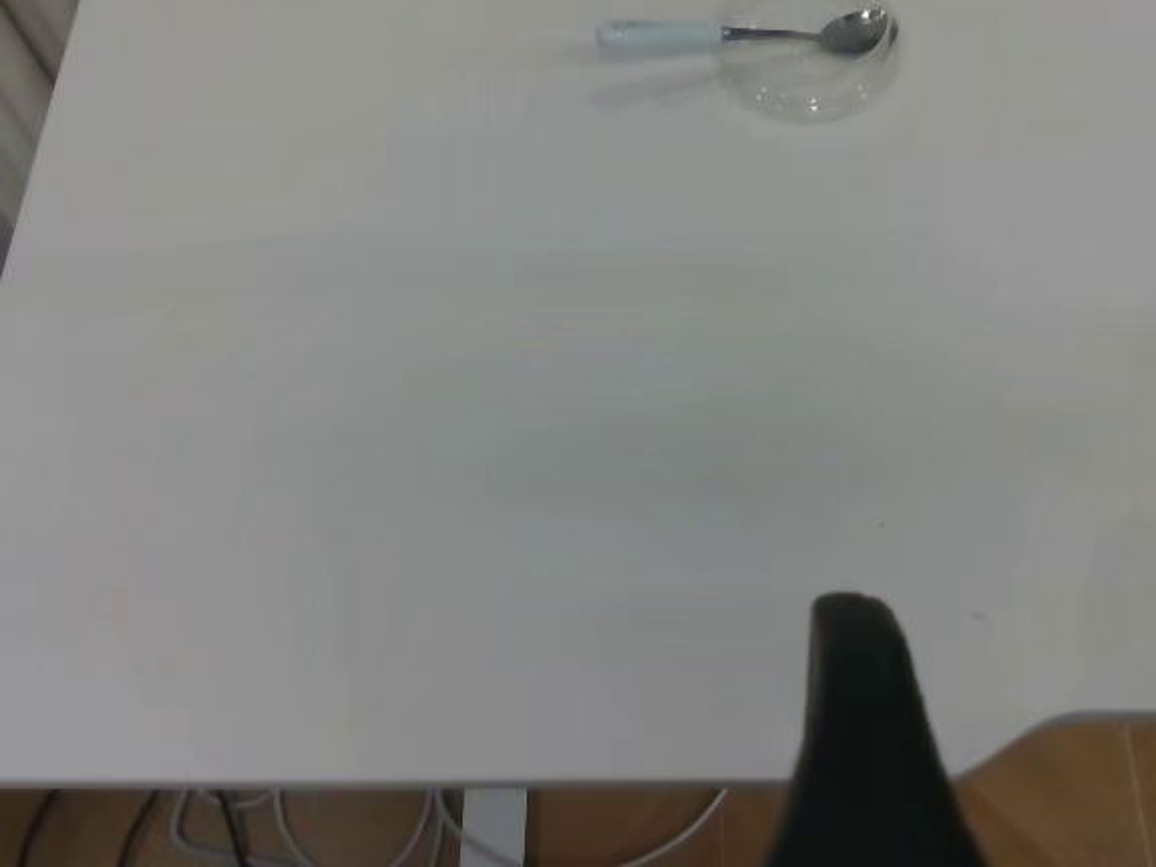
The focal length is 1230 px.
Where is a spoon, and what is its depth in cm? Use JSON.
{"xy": [855, 33], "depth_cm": 58.8}
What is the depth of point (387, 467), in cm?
49.8
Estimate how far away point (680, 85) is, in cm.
58.0
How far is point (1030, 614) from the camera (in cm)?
46.4
